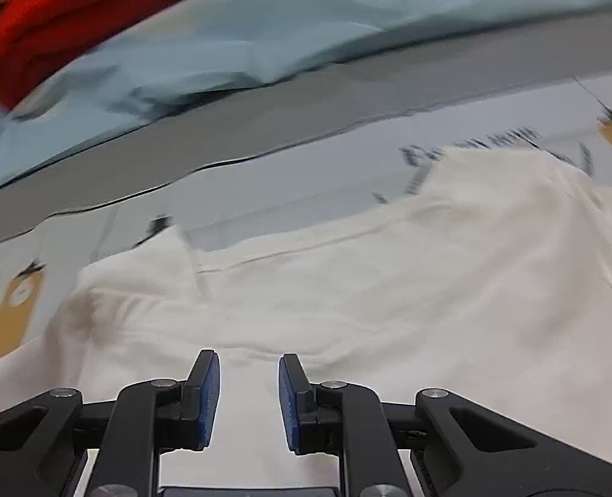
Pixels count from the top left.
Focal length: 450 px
Measured from the camera, the white garment seen at (437, 287) is 30 cm away.
The real-world distance between the light blue cloth seen at (254, 24) and the white garment seen at (437, 287) is approximately 45 cm.
The camera sees the light blue cloth seen at (254, 24) at a depth of 57 cm.
From the viewpoint of this photo, the spot at pixel (216, 267) is 37 cm away.
The direct distance between the spot at pixel (29, 305) and the spot at pixel (603, 291) works out to 50 cm.
Seen from the camera, of the spot at pixel (254, 452) and the spot at pixel (542, 103) the further one is the spot at pixel (542, 103).
Between the spot at pixel (322, 301) and the spot at pixel (29, 305), the one that lies farther from the camera is the spot at pixel (29, 305).
